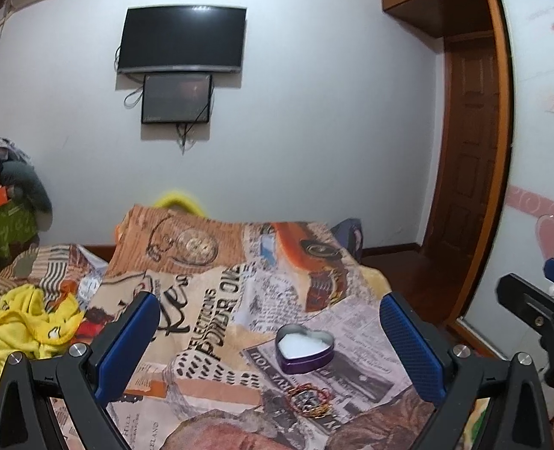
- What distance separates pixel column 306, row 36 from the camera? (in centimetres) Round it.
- Around 138 cm.
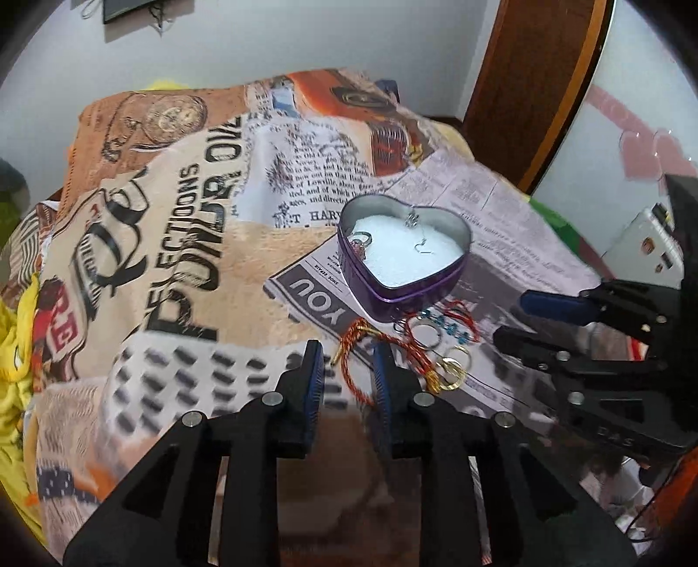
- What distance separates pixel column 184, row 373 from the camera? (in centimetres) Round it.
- Around 11 cm.
